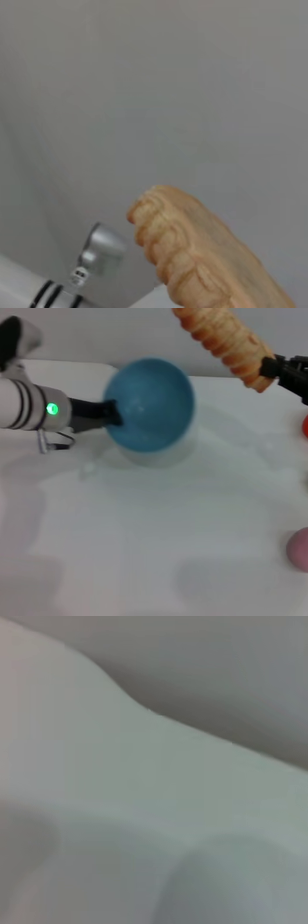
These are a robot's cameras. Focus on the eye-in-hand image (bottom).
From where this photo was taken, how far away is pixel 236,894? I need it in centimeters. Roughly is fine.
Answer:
approx. 28 centimeters
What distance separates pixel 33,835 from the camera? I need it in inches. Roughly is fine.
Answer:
approx. 9 inches
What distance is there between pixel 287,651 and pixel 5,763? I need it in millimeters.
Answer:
approx. 171 millimeters
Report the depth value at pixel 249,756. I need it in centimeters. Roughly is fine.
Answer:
approx. 35 centimeters
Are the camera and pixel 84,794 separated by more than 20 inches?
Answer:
no
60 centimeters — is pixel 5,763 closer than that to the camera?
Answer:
yes
